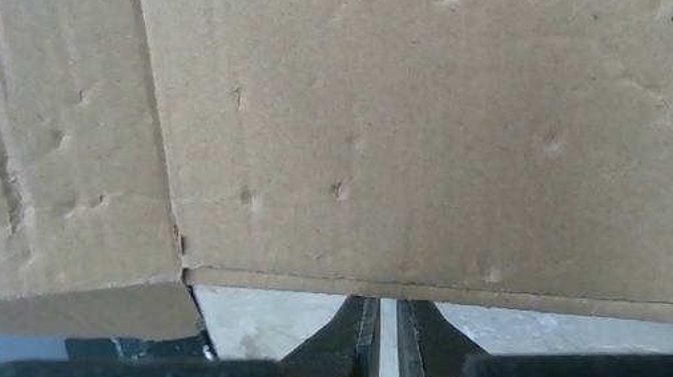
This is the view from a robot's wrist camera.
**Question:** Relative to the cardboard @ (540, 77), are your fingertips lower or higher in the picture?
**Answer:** lower

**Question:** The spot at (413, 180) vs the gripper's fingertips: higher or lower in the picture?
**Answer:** higher

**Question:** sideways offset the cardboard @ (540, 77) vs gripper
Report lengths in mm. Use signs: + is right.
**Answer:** +28

